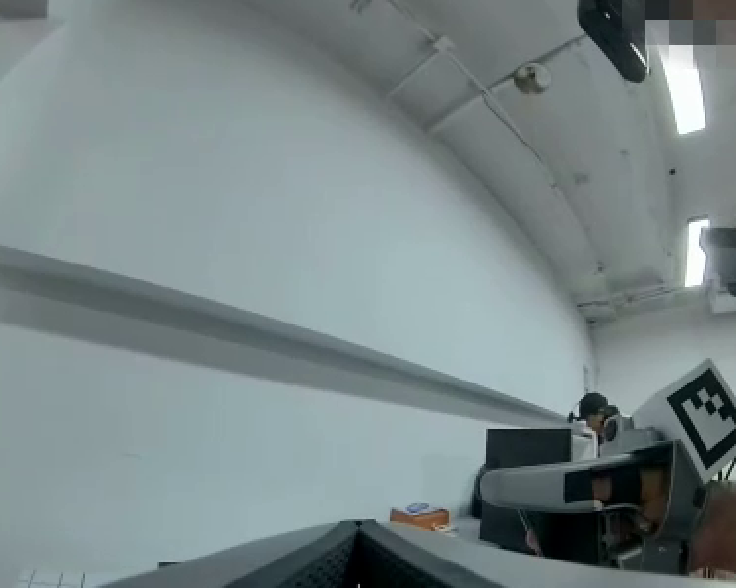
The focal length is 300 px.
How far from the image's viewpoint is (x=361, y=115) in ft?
4.96

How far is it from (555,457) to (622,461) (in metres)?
0.98

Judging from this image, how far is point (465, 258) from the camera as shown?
1727 millimetres

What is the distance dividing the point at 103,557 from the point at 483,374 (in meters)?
1.75

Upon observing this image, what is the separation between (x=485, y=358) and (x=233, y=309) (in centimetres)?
131.4

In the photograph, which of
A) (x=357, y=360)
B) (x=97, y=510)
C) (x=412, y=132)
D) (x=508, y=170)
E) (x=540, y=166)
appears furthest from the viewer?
(x=508, y=170)

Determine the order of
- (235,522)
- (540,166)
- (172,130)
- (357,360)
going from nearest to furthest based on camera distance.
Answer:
(235,522) < (172,130) < (357,360) < (540,166)

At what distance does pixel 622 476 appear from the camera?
0.13m

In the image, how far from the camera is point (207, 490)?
2.188 feet

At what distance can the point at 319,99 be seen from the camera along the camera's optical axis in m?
1.34

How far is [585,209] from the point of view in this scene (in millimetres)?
2583

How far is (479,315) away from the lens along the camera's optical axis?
1646 millimetres

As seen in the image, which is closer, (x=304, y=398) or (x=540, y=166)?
(x=304, y=398)

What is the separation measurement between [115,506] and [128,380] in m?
0.35

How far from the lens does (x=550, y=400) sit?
2.14 m

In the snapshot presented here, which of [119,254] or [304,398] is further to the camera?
[304,398]

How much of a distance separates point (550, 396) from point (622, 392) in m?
2.38

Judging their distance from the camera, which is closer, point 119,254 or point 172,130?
point 119,254

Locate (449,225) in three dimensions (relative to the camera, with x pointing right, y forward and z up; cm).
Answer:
(46.2, 172.2, 40.3)

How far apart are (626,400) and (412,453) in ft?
13.03

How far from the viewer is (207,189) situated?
84.6 centimetres

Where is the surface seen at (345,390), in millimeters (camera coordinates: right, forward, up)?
(-87, 1096, -368)

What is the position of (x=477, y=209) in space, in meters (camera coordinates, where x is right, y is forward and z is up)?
(0.758, 2.088, 0.615)
